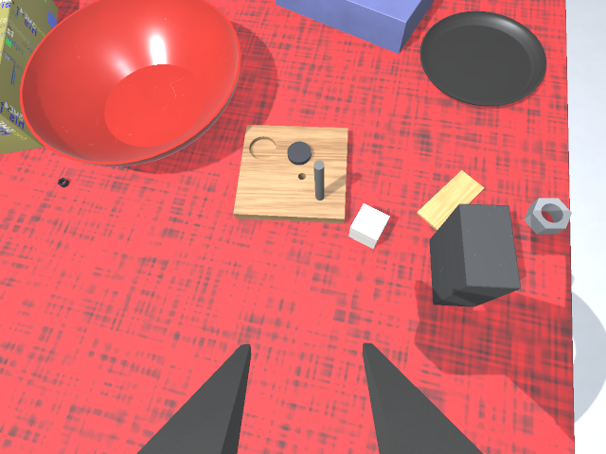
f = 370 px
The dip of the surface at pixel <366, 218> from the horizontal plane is 0°.
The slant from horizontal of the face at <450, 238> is 90°.
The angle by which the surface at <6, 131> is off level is 90°.
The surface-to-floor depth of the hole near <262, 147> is 6 mm.
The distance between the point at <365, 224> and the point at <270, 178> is 114 mm.
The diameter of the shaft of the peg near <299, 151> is 26 mm.
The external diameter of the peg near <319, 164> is 9 mm.
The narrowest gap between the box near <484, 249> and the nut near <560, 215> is 63 mm.
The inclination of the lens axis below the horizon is 69°.
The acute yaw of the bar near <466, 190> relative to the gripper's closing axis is 42°.
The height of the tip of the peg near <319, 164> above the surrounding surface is 64 mm.
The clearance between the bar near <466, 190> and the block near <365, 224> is 36 mm.
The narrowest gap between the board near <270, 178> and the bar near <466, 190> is 74 mm.
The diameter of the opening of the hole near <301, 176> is 8 mm.
